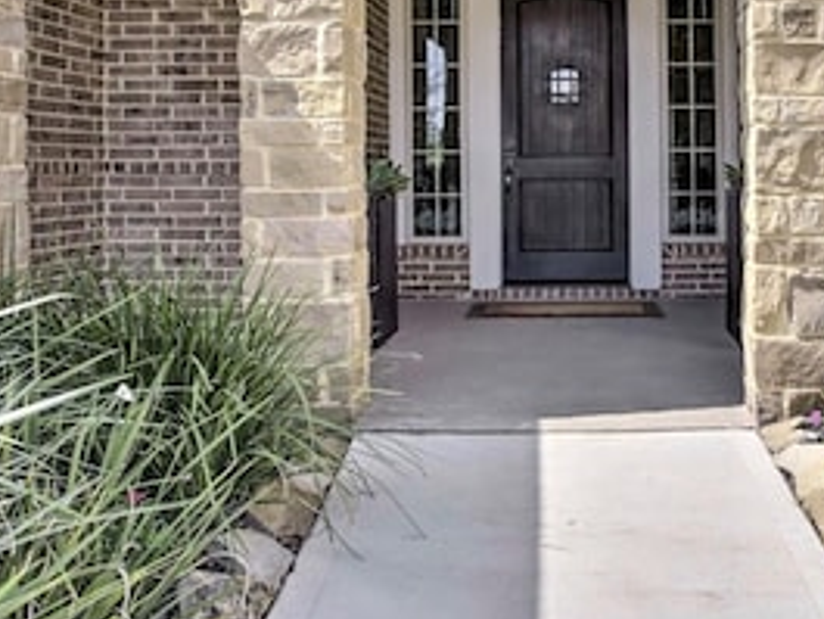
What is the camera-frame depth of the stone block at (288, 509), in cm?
327.3
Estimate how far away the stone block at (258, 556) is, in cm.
291.6
